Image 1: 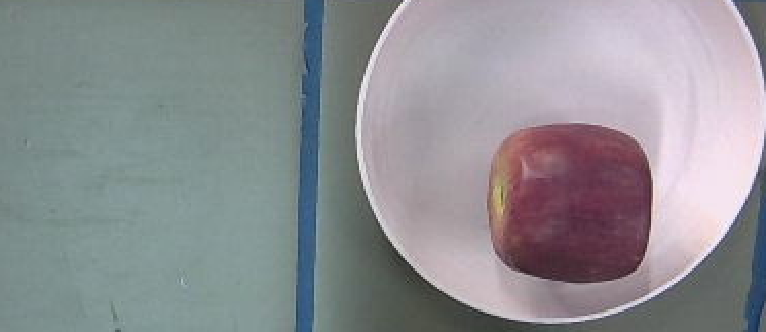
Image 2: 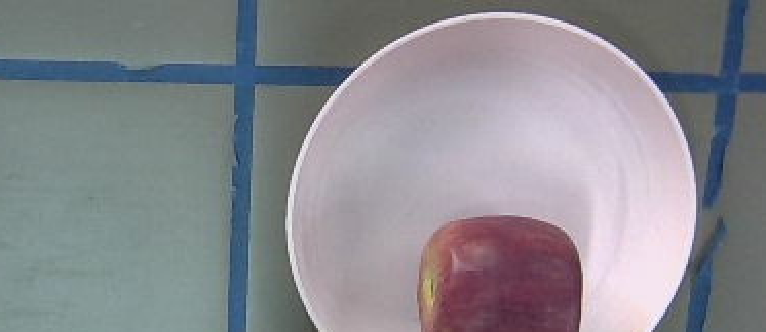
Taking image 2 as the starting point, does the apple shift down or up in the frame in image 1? up
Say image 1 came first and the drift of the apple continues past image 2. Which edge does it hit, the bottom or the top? the bottom
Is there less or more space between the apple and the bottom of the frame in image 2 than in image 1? less
